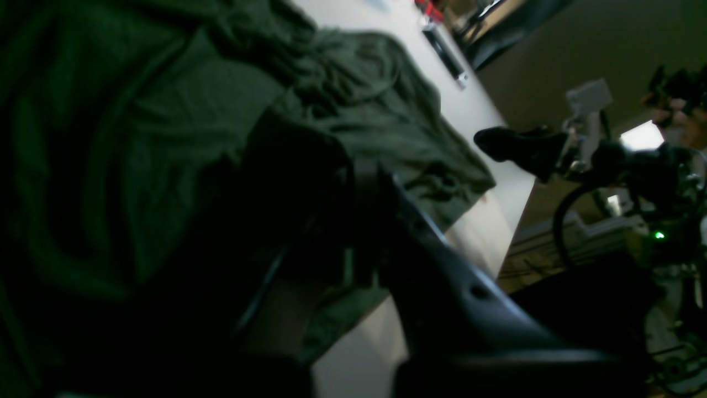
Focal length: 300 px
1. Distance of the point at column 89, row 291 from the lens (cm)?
13.3cm
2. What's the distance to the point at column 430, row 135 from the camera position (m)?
0.478m
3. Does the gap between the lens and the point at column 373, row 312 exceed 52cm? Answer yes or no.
No
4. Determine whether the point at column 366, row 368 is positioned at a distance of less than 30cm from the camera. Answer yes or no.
Yes
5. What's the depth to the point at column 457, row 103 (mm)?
668mm
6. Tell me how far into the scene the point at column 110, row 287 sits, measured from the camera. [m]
0.138m
